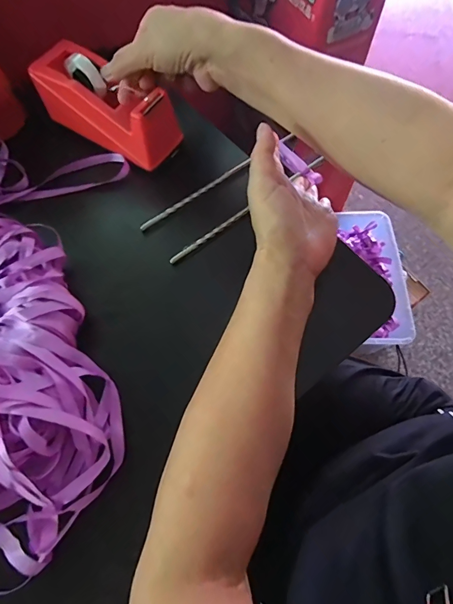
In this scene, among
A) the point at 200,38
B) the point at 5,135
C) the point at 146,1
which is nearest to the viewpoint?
the point at 200,38

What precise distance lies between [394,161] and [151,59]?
22.0 cm

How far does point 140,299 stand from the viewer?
57.9 cm

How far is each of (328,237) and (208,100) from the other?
0.23 metres

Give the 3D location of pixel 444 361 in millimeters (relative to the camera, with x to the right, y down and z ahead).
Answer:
(644, 176, 1111)

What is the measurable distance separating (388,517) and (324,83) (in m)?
0.33

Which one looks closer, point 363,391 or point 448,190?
point 448,190

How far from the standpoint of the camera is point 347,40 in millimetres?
499

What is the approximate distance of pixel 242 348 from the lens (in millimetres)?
265

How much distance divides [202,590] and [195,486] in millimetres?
51

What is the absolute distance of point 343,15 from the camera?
465 millimetres

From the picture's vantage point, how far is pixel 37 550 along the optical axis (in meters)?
0.26

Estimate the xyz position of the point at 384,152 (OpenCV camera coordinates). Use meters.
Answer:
(0.123, -0.116, 0.294)

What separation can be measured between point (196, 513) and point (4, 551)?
0.468 ft

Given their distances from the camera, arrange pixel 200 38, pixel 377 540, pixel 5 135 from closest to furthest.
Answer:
pixel 377 540 < pixel 200 38 < pixel 5 135

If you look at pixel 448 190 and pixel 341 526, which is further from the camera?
pixel 341 526

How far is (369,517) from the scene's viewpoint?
0.29 m

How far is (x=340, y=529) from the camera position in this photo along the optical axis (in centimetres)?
31.4

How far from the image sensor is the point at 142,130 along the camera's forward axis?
0.36m

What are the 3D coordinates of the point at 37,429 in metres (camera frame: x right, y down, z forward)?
(-0.129, 0.087, 0.256)

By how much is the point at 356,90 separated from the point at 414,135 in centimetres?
5.5

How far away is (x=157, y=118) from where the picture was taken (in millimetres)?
376

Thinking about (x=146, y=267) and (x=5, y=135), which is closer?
(x=5, y=135)
